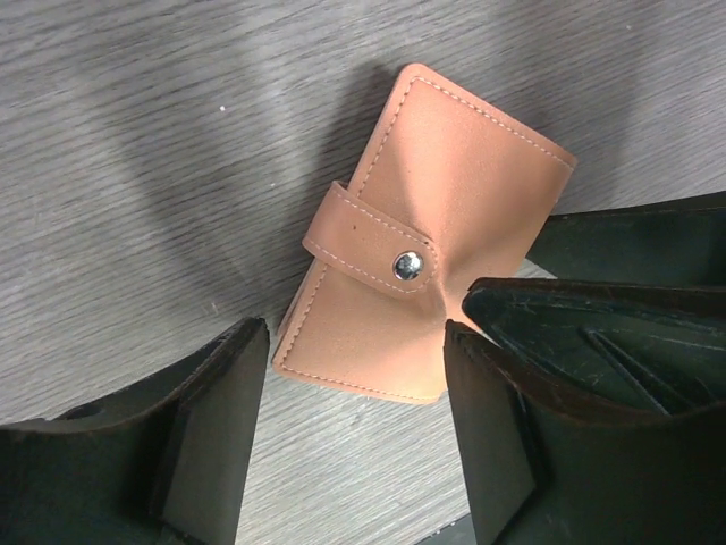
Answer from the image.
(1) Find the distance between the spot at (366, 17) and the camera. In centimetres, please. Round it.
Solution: ~13 cm
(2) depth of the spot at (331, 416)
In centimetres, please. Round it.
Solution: ~19 cm
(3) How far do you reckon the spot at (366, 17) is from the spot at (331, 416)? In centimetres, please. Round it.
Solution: ~15 cm
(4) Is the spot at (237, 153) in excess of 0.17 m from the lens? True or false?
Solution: False
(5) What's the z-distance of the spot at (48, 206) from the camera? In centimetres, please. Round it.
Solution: ~12 cm
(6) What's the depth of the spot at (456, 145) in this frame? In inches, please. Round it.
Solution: ~5 in
